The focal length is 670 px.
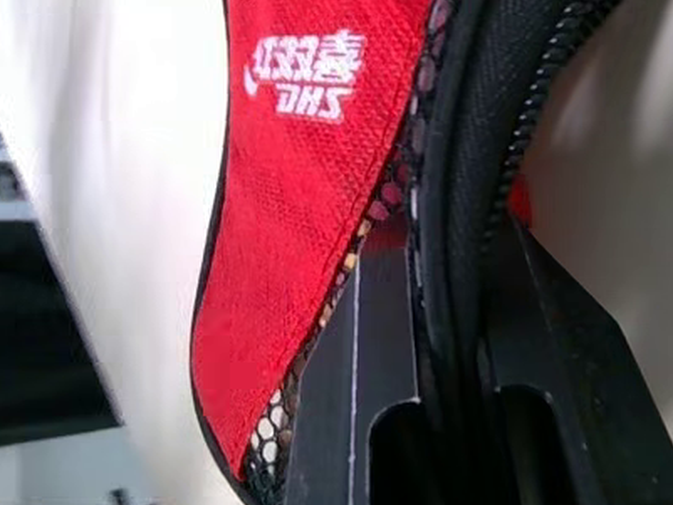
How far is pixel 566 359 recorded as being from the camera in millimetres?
62

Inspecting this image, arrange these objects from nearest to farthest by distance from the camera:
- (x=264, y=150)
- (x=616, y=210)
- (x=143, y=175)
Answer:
(x=616, y=210) → (x=264, y=150) → (x=143, y=175)

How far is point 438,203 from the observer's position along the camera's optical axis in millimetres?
68

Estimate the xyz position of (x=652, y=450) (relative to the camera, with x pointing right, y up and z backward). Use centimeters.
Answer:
(2.8, -1.8, -5.8)

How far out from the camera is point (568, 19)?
0.212 ft

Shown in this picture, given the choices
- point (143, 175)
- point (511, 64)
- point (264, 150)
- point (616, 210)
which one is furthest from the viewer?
point (143, 175)

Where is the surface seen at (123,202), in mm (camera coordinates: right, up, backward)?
(-85, 21, -270)

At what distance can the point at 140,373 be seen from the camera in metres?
0.259

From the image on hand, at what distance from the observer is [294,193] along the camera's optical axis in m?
0.124

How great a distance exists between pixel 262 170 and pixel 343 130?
0.027 metres

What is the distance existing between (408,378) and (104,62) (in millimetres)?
262

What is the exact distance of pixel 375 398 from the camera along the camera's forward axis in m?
0.063

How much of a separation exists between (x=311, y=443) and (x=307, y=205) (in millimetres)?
63

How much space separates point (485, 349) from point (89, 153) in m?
0.276

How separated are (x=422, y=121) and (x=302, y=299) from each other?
2.37 inches

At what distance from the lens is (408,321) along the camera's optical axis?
6.9 cm

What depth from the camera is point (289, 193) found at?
0.413 ft

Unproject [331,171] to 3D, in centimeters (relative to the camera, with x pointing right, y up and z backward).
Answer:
(-0.1, 1.4, -11.5)

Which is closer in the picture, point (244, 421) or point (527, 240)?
point (527, 240)

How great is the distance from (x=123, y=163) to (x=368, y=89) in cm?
18.4

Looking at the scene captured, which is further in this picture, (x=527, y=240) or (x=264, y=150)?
(x=264, y=150)

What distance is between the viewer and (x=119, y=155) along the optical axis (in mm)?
272
